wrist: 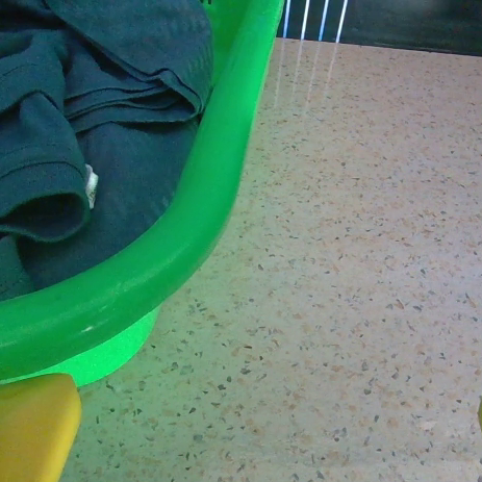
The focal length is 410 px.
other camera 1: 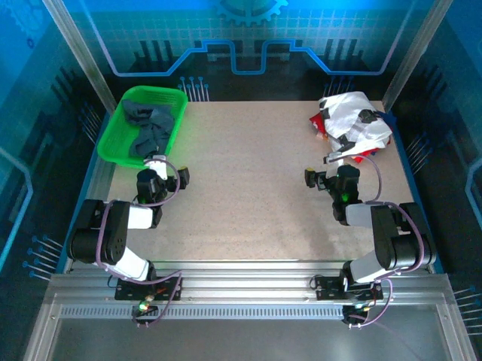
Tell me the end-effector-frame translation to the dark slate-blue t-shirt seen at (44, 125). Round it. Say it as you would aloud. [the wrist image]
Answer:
Left: four inches, then up: two inches, then forward: five inches.
